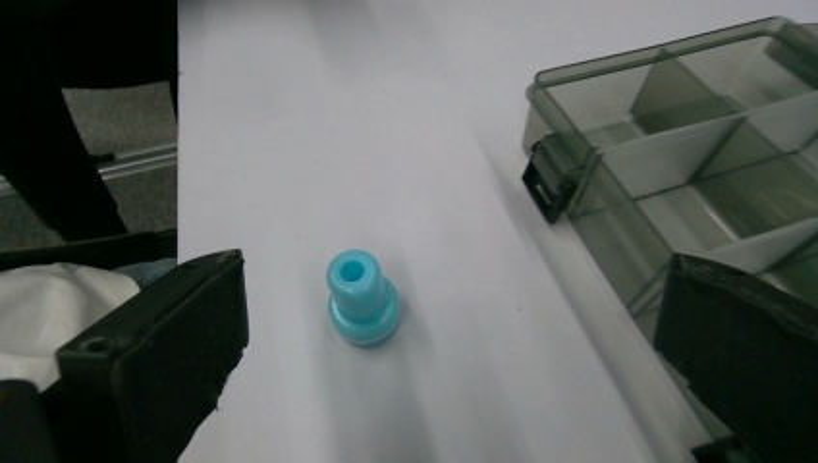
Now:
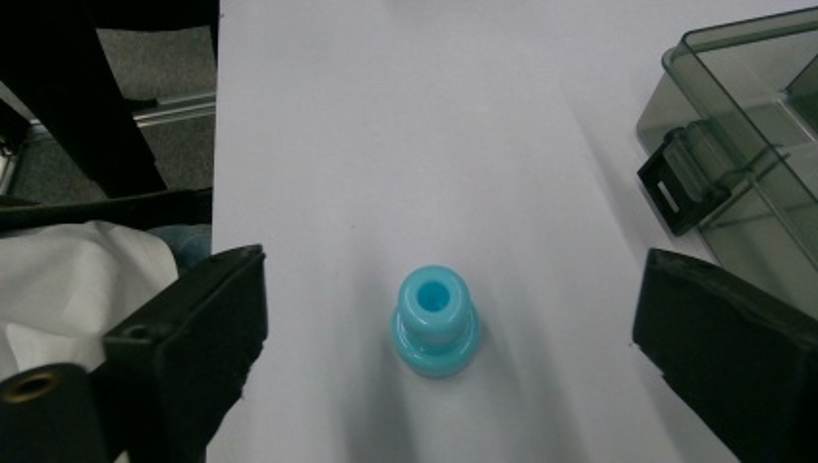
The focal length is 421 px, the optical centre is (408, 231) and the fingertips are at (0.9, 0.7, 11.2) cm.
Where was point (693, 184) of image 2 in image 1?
[552, 181]
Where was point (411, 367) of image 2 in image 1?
[346, 338]
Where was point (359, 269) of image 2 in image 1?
[303, 268]
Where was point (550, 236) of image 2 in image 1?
[457, 231]
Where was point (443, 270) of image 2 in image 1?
[361, 252]
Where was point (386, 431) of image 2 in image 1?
[330, 393]
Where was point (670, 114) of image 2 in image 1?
[538, 132]
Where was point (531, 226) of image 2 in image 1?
[441, 225]
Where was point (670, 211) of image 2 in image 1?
[545, 205]
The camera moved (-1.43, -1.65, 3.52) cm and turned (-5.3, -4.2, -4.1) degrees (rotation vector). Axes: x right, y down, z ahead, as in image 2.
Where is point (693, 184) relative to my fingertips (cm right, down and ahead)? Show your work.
In image 1: (552, 181)
Lens distortion: small
Corrected for the turn = (552, 181) rotated by (5.3, 4.2, 4.1) degrees = (595, 151)
Disparity in x = 595 - 693 = -98 px
Pixels from centre = 595 - 408 = 187 px
Depth = (focal length × move right - pixels from centre × move ahead) / disparity = (421 × (-1.43) - 187 × 3.52) / (-98) = (-602.03 - 658.24) / (-98) = -1260.27 / (-98) = 12.9 cm
Right of the camera = (x - centre x) × depth / focal length = (693 - 408) × 12.9 / 421 = 8.7 cm
Down from the camera = (y - centre y) × depth / focal length = (184 - 231) × 12.9 / 421 = -1.4 cm
Offset = (right, down, depth) - fingertips = (8.7, -1.4, 12.9) - (0.9, 0.7, 11.2) = (7.8, -2.1, 1.7) cm
Between the fingers? no
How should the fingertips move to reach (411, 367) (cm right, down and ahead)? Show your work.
In image 1: (346, 338)
Lens distortion: small
Corrected for the turn = (346, 338) rotated by (5.3, 4.2, 4.1) degrees = (372, 293)
Disparity in y = 293 - 367 = -74 px
Pixels from centre = 293 - 231 = 62 px
Depth = (focal length × move down - pixels from centre × move ahead) / disparity = (421 × (-1.65) - 62 × 3.52) / (-74) = (-694.65 - 218.24) / (-74) = -912.89 / (-74) = 12.3 cm
Right of the camera = (x - centre x) × depth / focal length = (411 - 408) × 12.3 / 421 = 0.1 cm
Down from the camera = (y - centre y) × depth / focal length = (367 - 231) × 12.3 / 421 = 4.0 cm
Offset = (right, down, depth) - fingertips = (0.1, 4.0, 12.3) - (0.9, 0.7, 11.2) = (-0.8, 3.3, 1.1) cm
Between the fingers? no
